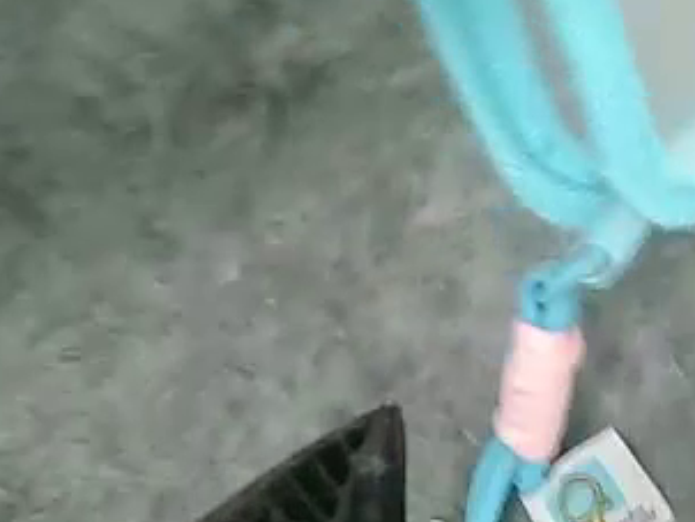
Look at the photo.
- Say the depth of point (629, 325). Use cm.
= 23.6
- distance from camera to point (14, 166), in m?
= 0.236
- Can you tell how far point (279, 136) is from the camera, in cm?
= 23.6
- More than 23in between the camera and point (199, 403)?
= no
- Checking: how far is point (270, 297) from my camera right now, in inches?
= 9.3
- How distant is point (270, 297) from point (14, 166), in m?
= 0.060
